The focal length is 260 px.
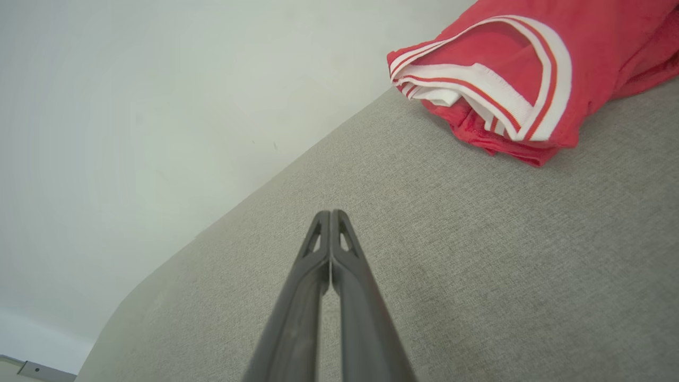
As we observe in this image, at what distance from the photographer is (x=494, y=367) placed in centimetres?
13.0

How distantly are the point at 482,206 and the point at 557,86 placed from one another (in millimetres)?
83

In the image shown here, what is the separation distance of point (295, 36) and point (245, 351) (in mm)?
572

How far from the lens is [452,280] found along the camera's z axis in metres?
0.165

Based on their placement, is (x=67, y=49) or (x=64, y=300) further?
(x=64, y=300)

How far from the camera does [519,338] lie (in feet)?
0.429

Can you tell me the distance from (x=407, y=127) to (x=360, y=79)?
0.358 m

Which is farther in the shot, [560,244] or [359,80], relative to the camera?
[359,80]

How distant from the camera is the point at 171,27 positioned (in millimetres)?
490

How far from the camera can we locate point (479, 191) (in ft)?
0.625

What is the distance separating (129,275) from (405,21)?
1.037 meters

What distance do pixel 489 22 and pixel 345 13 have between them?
0.425 meters

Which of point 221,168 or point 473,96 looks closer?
point 473,96

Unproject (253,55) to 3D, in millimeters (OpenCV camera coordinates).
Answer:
(-181, -325, 538)

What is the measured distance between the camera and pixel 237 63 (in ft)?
1.775

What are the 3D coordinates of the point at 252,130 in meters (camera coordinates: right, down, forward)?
(-0.208, -0.193, 0.618)

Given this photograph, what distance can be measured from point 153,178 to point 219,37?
1.230 ft

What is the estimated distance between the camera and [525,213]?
16.3 centimetres

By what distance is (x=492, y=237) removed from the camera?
16.6cm

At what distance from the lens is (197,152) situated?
626 millimetres

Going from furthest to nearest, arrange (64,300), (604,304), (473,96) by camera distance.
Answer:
(64,300), (473,96), (604,304)

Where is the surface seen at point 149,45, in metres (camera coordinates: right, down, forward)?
(-0.380, -0.330, 0.500)

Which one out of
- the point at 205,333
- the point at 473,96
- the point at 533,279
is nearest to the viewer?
the point at 533,279
